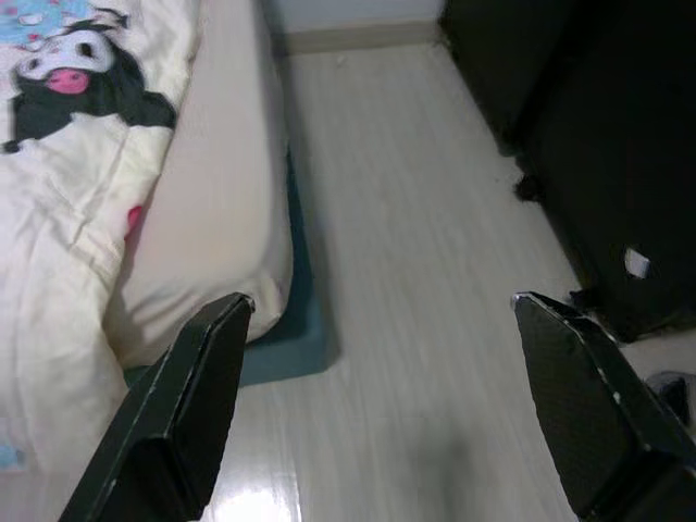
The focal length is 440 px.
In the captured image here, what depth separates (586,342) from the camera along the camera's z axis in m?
0.081

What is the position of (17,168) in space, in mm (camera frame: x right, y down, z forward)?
(-337, -98, 452)

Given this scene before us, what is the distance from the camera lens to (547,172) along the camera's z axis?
2.989 ft

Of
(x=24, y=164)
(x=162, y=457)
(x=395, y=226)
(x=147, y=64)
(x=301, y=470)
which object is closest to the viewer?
(x=162, y=457)

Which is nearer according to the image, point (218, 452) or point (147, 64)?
point (218, 452)

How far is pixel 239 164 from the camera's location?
547 mm

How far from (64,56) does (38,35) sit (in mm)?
53

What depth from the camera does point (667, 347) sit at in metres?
0.853

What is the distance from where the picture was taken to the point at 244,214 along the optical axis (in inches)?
20.17

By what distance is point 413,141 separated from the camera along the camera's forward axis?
1093mm

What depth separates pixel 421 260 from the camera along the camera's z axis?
928 mm

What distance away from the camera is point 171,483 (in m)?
0.071

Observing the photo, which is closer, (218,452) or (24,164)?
(218,452)

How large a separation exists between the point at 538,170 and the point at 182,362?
984 millimetres

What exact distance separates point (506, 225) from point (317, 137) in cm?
48.8

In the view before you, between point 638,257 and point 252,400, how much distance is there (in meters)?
0.682

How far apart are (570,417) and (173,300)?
447 mm

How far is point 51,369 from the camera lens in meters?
0.415

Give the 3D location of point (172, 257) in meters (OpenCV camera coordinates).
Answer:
(-0.190, -0.007, 0.474)

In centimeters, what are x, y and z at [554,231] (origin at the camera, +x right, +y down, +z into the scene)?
(44.1, -7.2, 97.3)

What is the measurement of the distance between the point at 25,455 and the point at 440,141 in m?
0.980

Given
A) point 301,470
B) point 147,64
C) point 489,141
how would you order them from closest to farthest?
1. point 147,64
2. point 301,470
3. point 489,141

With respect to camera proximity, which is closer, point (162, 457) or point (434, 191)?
point (162, 457)
